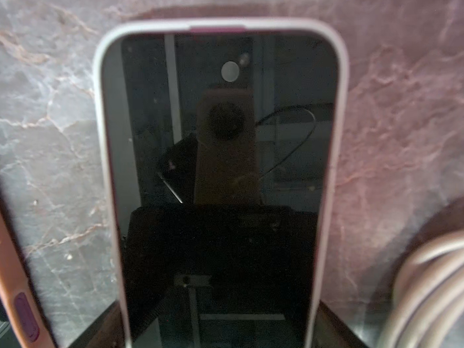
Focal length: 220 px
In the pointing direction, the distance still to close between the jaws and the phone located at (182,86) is 15mm.
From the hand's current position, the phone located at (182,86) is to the left.
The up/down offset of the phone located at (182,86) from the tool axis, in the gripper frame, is 83mm up.
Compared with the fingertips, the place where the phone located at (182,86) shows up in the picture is higher.
